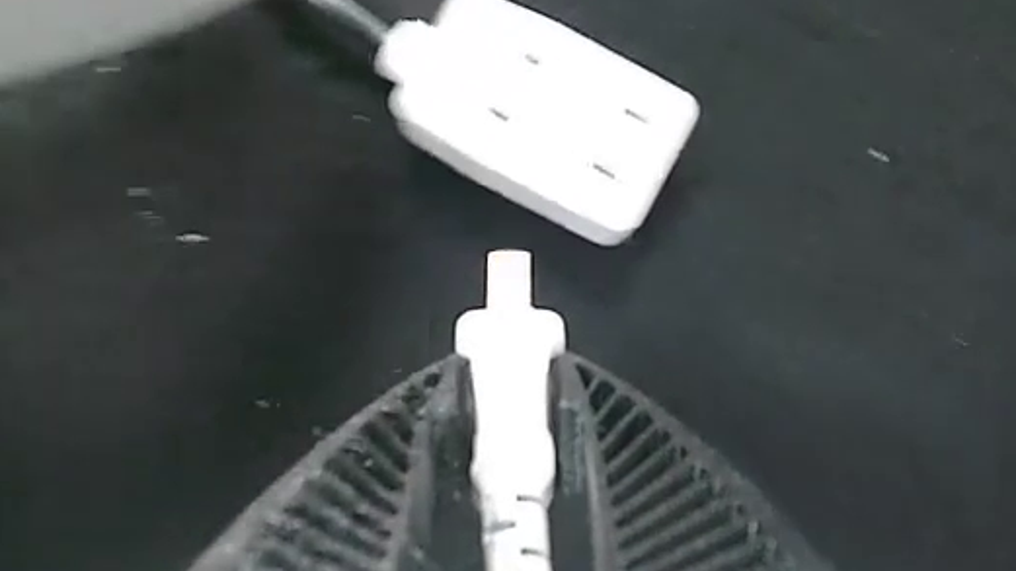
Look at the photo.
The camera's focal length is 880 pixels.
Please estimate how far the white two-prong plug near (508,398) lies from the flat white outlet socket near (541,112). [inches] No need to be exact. 2in.
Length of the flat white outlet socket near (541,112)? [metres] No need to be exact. 0.06m.
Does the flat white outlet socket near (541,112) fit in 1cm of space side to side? No.
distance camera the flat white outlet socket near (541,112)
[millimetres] 155mm.
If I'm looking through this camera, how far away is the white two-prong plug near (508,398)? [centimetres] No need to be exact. 13cm.
